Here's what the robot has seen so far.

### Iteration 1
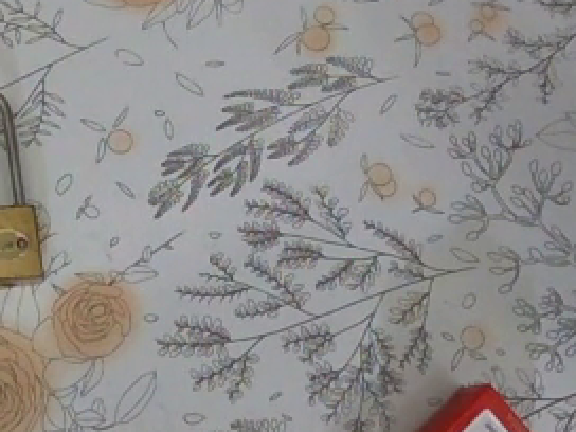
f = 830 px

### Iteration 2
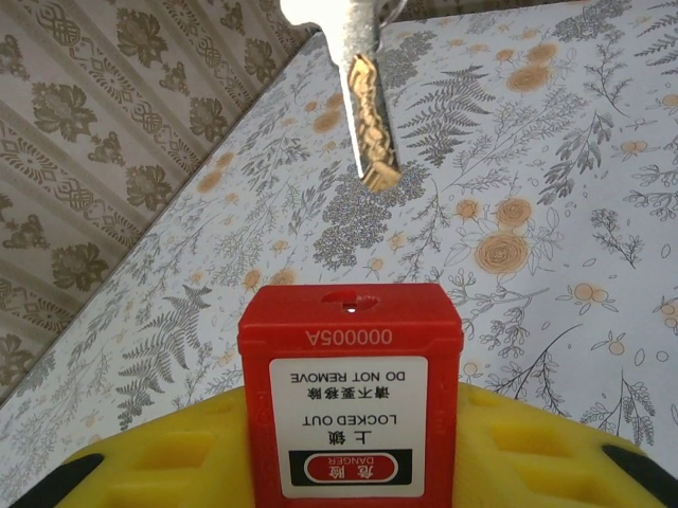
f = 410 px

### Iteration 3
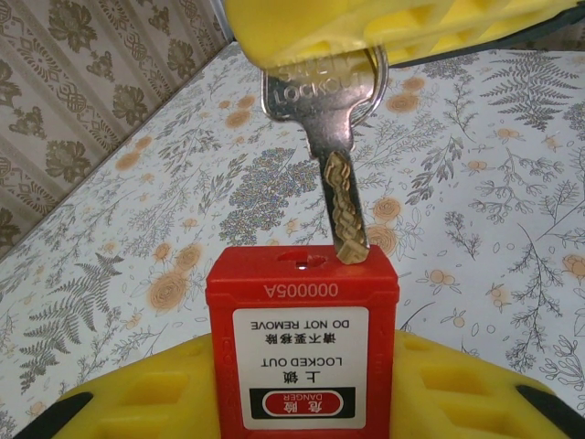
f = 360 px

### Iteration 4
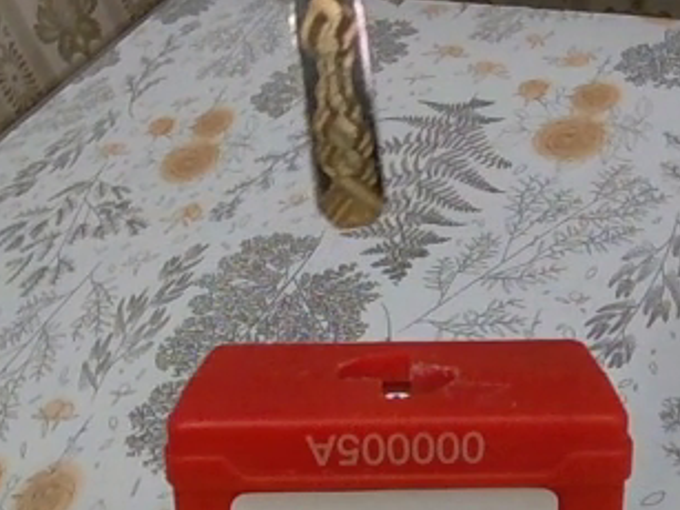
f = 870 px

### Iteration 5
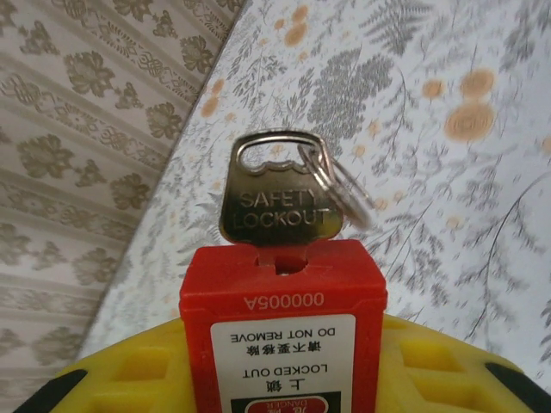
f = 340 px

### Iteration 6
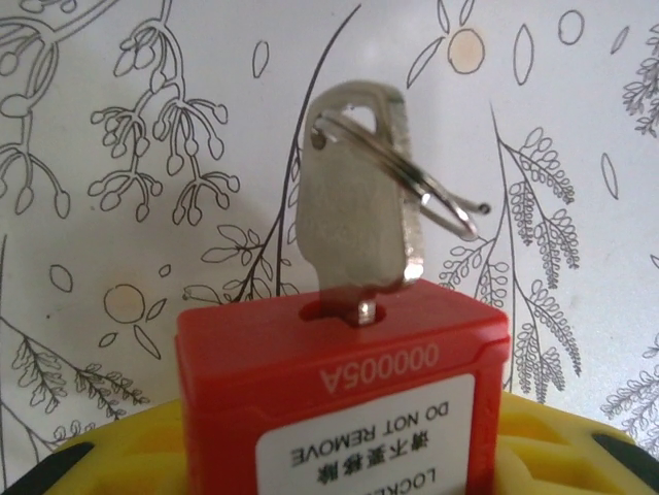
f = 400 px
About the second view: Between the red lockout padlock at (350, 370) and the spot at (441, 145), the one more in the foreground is the red lockout padlock at (350, 370).
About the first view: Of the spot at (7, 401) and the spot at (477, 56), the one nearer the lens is the spot at (7, 401).
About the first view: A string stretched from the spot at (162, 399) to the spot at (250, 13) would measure 0.152m.
